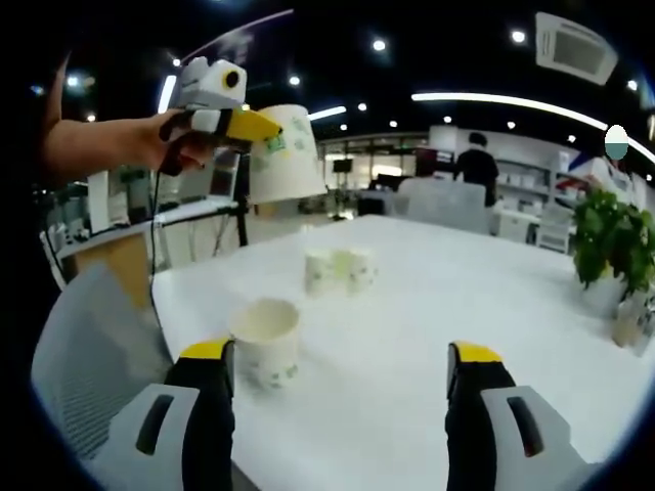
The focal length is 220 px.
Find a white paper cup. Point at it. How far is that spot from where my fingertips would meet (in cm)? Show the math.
Where the fingertips would meet: pixel (356, 337), depth ~ 12.8 cm
White paper cup: pixel (319, 278), depth ~ 39.0 cm
Forward = object depth - fingertip depth = 39.0 - 12.8 = 26.2 cm
Right of the fingertips ~ -4.4 cm
Down from the fingertips ~ -0.1 cm
Distance = sqrt(forward**2 + right**2 + down**2) = sqrt(26.2**2 + (-4.4)**2 + (-0.1)**2) = 26.6 cm
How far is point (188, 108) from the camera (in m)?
0.153
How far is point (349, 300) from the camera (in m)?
0.401
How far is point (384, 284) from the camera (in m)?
0.458
